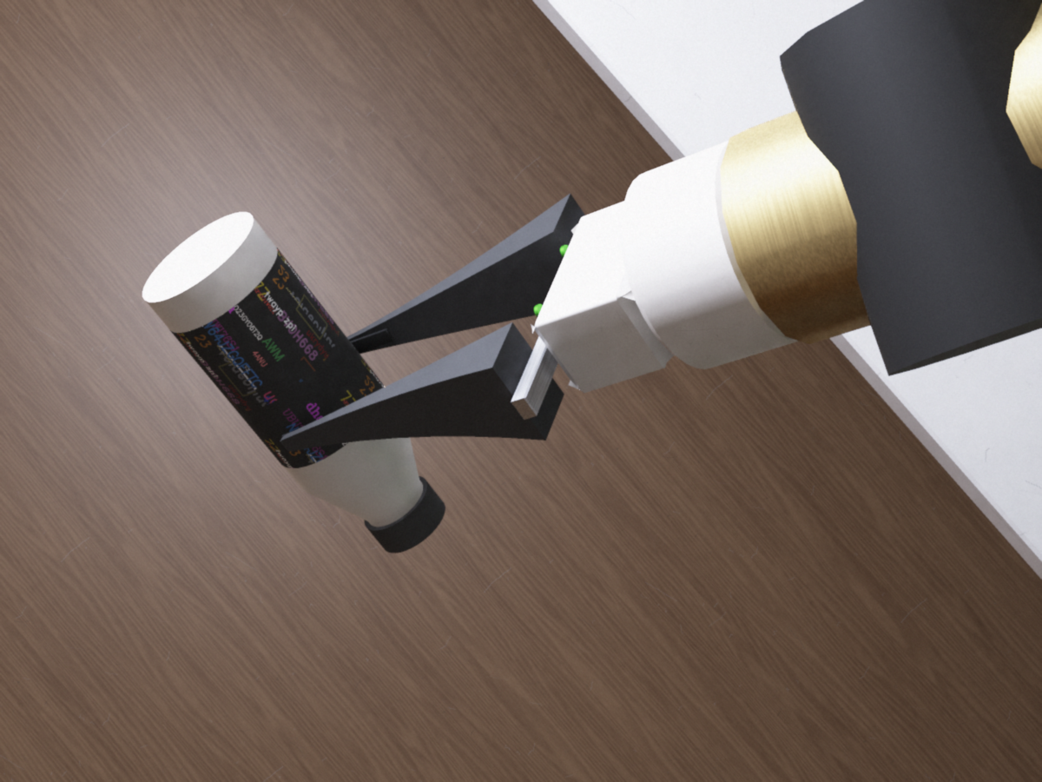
Query: From the camera's point of view, is the point at x=834, y=257 more than 40 inches away? True or false?
Result: false
Query: Say the depth of the bottle at x=288, y=373.
Result: ~27.3 inches
Query: What's the camera depth reading for the point at x=433, y=342?
Result: ~65.0 inches
